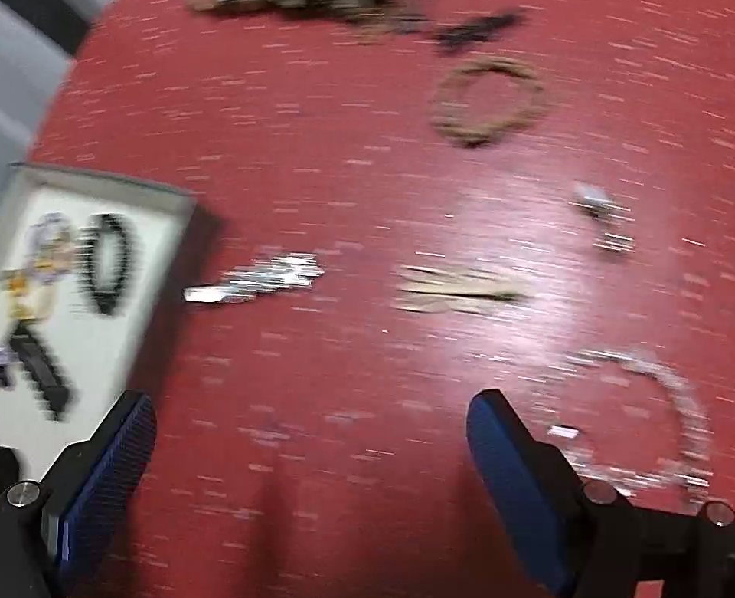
From the lens, pixel [586, 388] is about 18 centimetres away.
Checking pixel [200, 195] against pixel [567, 98], the farther from the camera turns out to be pixel [200, 195].
Pixel [302, 135] lies at roughly 25 centimetres from the camera.
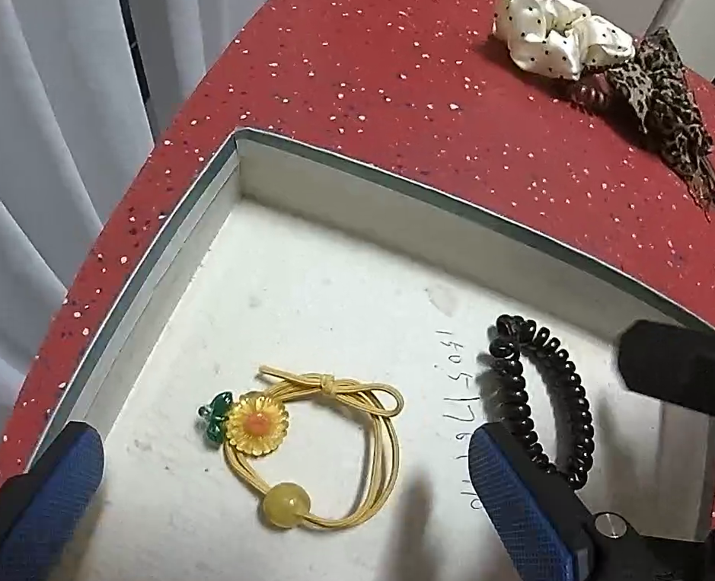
From the lens, pixel [643, 32] is about 132 centimetres away.
Checking pixel [97, 34] against pixel [245, 498], the farther from the camera turns out to be pixel [97, 34].
Pixel [322, 488] lies at roughly 14 centimetres from the camera.
